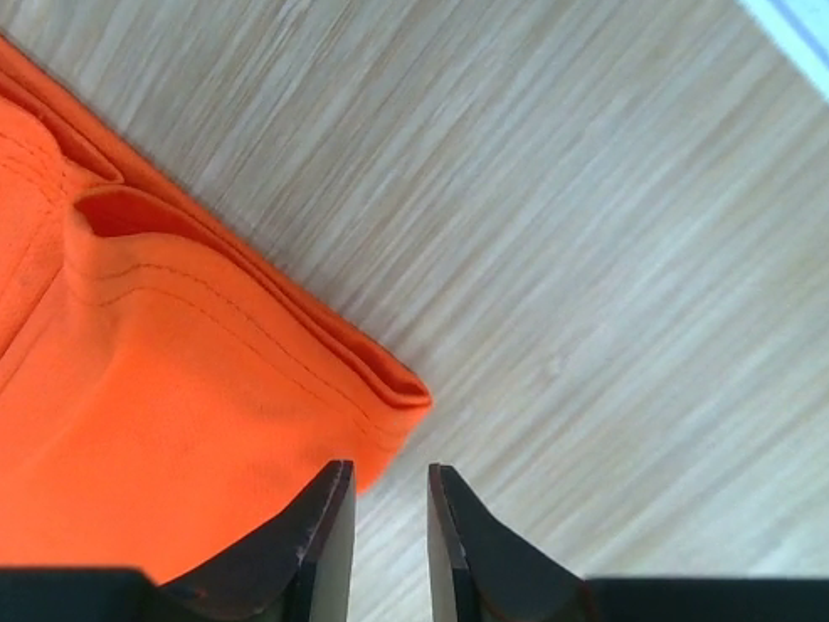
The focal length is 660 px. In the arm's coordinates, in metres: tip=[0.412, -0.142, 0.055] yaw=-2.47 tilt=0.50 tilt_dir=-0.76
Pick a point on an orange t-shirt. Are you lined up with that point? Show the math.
Orange t-shirt: pixel (100, 385)
Where the gripper would land: (397, 421)
Offset right in the picture ~ -0.081 m
Offset up in the picture ~ 0.008 m
Picture right, in the arm's axes = (cos(yaw), sin(yaw)) = (cos(-2.47), sin(-2.47)) = (-0.783, -0.622)
Picture up, in the arm's axes = (-sin(yaw), cos(yaw)) = (0.622, -0.783)
Move = offset right * picture right + offset up * picture up = -0.081 * (-0.783, -0.622) + 0.008 * (0.622, -0.783) = (0.068, 0.044) m
Target = tip + move = (0.412, -0.142) + (0.068, 0.044) = (0.480, -0.098) m
Length of the move = sqrt(0.068**2 + 0.044**2) = 0.081 m
Lined up (within 0.02 m)? 0.081 >= 0.02, so no
